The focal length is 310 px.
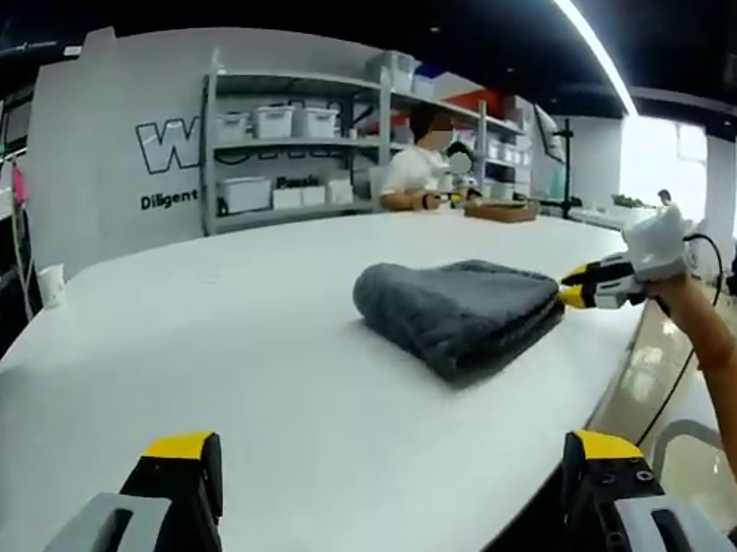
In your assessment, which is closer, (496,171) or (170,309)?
(170,309)

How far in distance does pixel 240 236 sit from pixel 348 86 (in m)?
2.127

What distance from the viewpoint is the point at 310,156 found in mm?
2950

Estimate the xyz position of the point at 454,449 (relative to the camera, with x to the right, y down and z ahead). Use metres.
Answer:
(0.057, 0.116, 0.180)

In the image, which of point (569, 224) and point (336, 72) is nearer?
point (569, 224)

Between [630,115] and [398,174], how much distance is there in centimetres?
537.4

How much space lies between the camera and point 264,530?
0.122 metres

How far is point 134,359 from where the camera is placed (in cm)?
28.0

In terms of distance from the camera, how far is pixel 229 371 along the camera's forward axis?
273 mm

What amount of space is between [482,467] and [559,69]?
17.121 ft

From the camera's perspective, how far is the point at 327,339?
0.336 metres

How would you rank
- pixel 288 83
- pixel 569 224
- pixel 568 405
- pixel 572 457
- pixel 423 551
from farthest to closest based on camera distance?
pixel 288 83, pixel 569 224, pixel 568 405, pixel 423 551, pixel 572 457

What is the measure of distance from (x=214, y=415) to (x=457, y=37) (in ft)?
13.737

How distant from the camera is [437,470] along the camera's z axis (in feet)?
0.542

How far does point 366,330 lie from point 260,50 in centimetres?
313.0

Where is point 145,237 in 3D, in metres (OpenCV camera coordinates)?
(-1.910, -0.364, 2.162)

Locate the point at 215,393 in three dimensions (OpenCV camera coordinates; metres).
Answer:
(-0.137, 0.100, 0.239)

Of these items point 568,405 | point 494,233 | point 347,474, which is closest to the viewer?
point 347,474

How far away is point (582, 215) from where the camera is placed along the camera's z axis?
2.524 metres

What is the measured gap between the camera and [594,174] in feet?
14.619

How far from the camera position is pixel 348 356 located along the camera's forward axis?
0.983ft

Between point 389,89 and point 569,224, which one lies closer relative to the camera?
point 569,224

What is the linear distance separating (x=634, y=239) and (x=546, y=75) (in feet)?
16.833
